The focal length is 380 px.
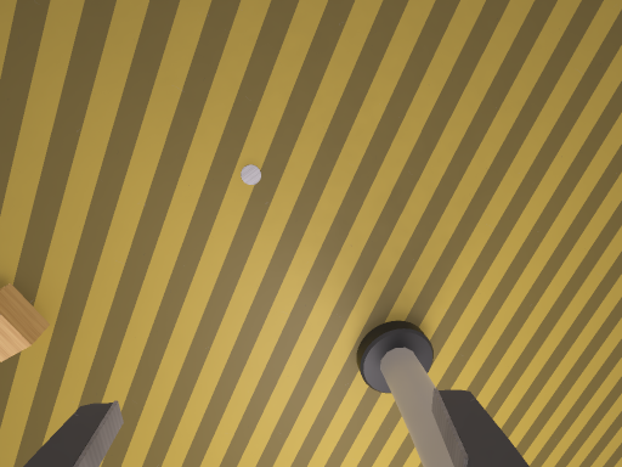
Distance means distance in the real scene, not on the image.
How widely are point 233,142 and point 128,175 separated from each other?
3.97 inches

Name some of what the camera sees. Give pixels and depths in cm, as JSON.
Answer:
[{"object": "block", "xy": [17, 322], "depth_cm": 34.6}, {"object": "coin", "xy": [250, 174], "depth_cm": 36.3}]

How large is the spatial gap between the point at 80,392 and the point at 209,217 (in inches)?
9.59

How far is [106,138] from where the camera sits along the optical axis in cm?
33.5

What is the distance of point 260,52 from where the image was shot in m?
0.332

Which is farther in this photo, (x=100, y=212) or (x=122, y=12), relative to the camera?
(x=100, y=212)

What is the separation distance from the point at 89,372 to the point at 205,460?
0.592 ft

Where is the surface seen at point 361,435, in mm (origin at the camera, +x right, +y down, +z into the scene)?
(66, 264, 495)

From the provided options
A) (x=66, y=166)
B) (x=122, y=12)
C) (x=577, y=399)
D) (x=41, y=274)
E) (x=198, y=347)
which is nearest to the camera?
(x=122, y=12)

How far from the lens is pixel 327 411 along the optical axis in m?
0.473

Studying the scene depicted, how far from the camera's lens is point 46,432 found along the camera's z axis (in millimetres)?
420

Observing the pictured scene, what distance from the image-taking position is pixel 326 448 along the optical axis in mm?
492

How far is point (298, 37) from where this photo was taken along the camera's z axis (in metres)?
0.333

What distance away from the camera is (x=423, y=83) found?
1.190 feet

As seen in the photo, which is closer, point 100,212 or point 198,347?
point 100,212

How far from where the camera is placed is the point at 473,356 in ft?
1.581

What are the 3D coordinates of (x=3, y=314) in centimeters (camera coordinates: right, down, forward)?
(-27.3, 7.2, 33.7)

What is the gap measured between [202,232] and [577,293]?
46.0 centimetres
